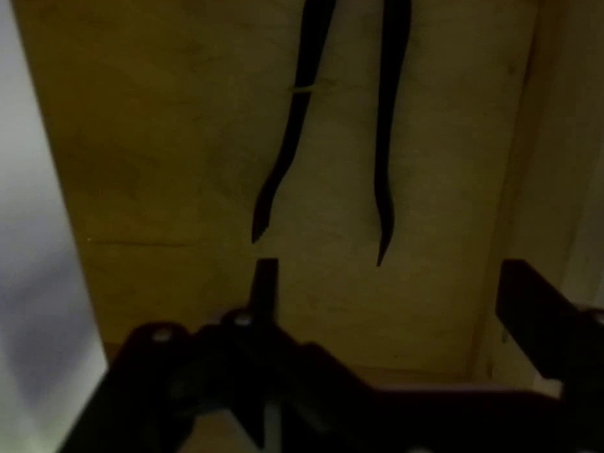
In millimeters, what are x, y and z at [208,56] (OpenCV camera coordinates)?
(-47, -86, 241)

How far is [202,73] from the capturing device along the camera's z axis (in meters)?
0.24

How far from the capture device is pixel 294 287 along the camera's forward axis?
30.1cm

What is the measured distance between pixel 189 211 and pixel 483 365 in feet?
0.67

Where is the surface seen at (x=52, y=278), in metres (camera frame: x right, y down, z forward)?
(-0.070, 0.015, 0.133)

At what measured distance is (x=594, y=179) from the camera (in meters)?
0.17

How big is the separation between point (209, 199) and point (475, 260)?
0.525ft

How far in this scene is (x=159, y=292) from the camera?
0.31 m

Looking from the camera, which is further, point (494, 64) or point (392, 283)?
point (392, 283)

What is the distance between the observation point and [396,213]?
0.888 feet

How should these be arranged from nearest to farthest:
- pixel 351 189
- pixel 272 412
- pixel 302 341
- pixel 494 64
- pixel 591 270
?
pixel 272 412 < pixel 591 270 < pixel 494 64 < pixel 351 189 < pixel 302 341

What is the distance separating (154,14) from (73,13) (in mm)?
42

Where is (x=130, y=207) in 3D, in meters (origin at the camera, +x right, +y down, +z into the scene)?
(-0.103, -0.011, 0.286)

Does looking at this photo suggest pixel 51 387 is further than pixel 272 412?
Yes

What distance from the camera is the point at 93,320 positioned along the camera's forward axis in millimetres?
156

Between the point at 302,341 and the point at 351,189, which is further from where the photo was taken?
the point at 302,341

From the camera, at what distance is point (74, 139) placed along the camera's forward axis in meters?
0.27

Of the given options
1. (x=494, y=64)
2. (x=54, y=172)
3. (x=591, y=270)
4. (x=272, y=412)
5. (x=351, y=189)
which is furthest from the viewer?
(x=351, y=189)

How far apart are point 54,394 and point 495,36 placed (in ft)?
0.76

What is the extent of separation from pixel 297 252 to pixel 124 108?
12.7cm

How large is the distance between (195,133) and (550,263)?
0.610 ft

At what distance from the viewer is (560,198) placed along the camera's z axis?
0.20 metres

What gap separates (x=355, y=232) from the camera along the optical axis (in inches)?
10.97
